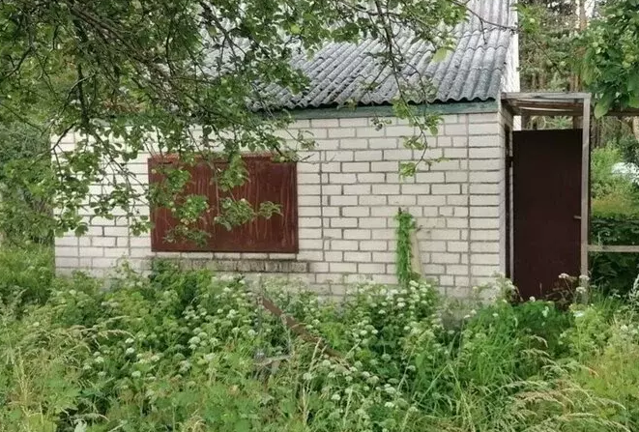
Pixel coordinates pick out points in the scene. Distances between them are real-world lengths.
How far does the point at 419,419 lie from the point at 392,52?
2587 mm

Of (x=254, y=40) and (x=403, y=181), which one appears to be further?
(x=403, y=181)

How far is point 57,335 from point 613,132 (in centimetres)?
1993

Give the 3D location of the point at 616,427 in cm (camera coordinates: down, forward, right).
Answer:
(103, 310, 145)

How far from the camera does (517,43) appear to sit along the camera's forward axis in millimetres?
10005

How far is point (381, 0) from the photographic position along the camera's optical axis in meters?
4.10

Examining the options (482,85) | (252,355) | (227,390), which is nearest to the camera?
(227,390)

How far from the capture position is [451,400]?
3.80 m

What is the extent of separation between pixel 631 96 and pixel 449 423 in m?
2.54

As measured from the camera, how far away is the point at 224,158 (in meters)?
5.08

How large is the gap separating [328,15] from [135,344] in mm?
2547

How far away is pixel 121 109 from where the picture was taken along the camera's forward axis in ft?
16.3

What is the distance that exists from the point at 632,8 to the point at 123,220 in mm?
5446

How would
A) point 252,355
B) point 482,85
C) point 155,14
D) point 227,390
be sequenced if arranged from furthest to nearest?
point 482,85
point 155,14
point 252,355
point 227,390

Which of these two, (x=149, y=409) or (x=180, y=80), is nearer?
(x=149, y=409)

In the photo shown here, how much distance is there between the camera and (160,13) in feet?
16.1

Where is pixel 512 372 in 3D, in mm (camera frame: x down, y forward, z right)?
(1023, 4186, 1267)

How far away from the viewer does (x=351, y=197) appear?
647 centimetres

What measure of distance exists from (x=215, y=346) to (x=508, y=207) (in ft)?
13.0

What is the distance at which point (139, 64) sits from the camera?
15.4ft

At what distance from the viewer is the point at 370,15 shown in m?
4.53

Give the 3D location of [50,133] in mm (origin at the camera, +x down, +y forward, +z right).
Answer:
(-647, 5183, -2074)
